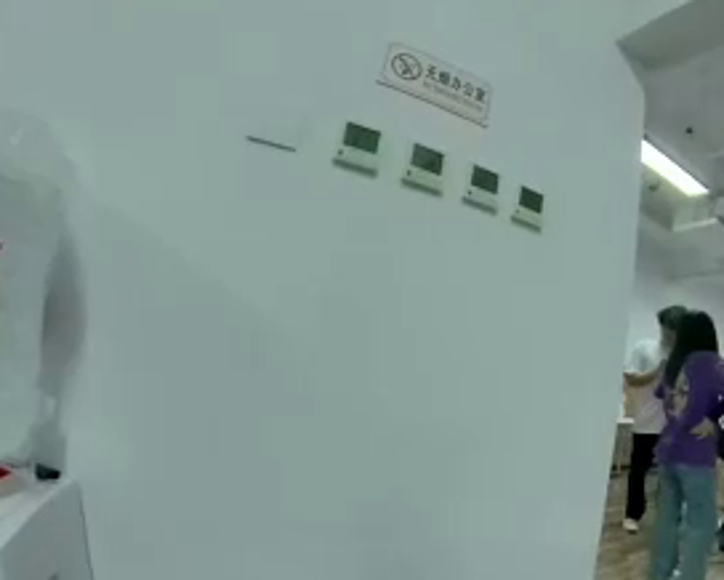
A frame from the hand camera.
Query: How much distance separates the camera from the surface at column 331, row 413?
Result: 74.5 cm
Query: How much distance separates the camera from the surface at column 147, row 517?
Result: 63.8 cm
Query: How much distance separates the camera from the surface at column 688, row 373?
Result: 158.0 cm
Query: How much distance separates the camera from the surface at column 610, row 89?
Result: 107.2 cm
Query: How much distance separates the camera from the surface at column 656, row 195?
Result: 355.1 cm
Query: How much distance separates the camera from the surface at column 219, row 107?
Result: 77.6 cm
